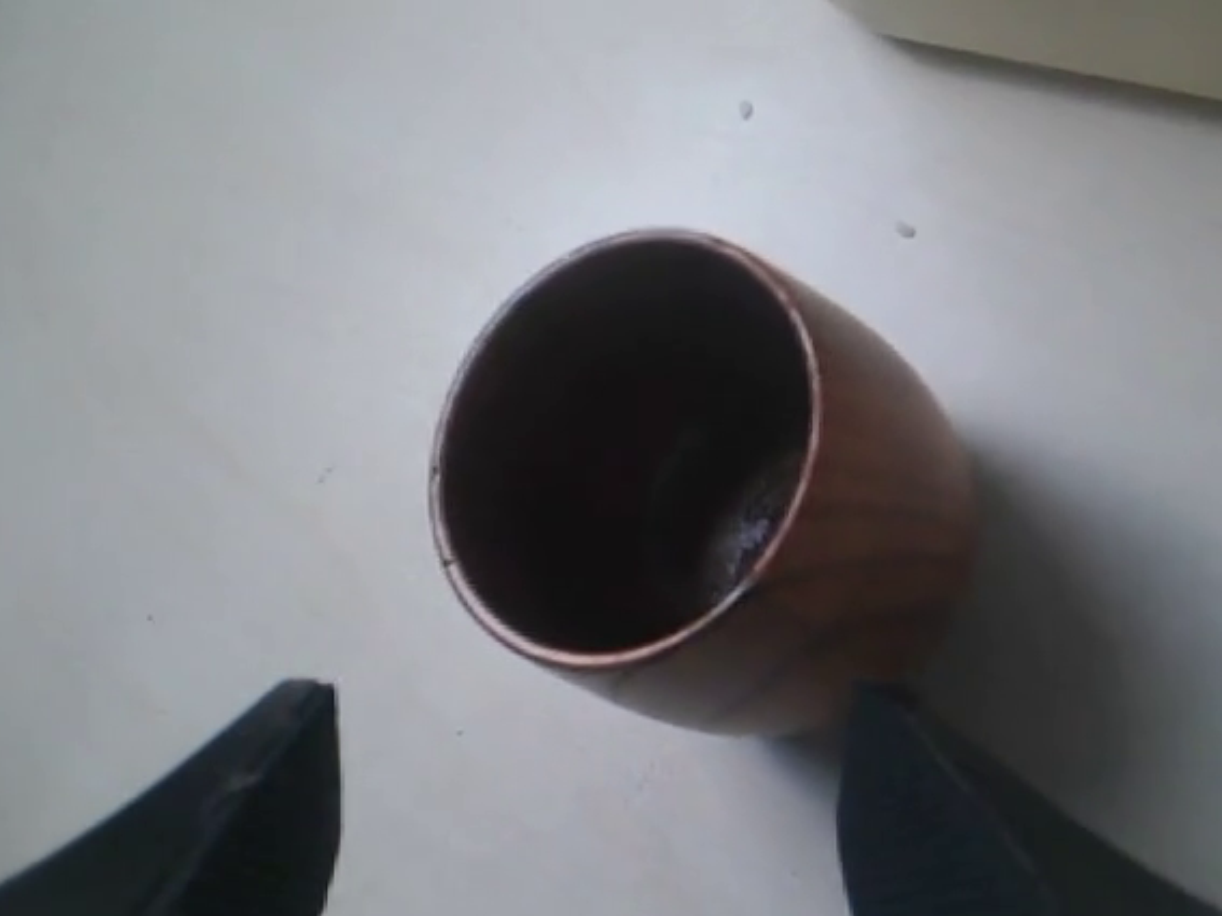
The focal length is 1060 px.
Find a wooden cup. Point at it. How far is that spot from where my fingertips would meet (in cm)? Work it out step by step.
Where the fingertips would meet: pixel (595, 754), depth ≈ 12.0 cm
Wooden cup: pixel (701, 490), depth ≈ 21.5 cm
Forward = object depth − fingertip depth = 21.5 − 12.0 = 9.5 cm
Right of the fingertips ≈ 2.1 cm
Down from the fingertips ≈ -2.8 cm
Distance = √(forward² + right² + down²) = √(9.5² + 2.1² + (-2.8)²) = 10.1 cm
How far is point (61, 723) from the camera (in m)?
0.340
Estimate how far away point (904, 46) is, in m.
0.236
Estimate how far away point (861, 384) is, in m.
0.144
